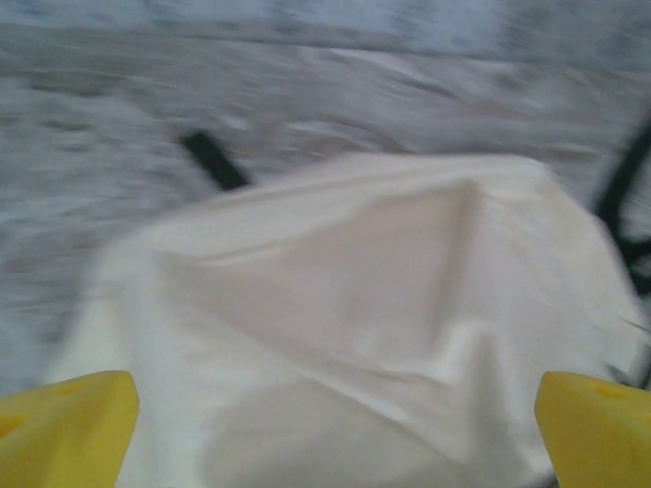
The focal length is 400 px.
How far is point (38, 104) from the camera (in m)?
0.34
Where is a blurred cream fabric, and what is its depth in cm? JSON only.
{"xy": [356, 336], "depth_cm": 24.0}
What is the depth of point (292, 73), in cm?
38.1
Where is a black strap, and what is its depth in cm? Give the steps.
Location: (214, 160)
Opposite edges: (204, 170), (224, 153)
Apparent span = sqrt((224 - 204)^2 + (170 - 153)^2) = 26 px
Actual span ≈ 2.3 cm
Depth = focal length * actual span / apparent span = 400 * 2.3 / 26 = 35.4 cm
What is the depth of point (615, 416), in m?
0.07
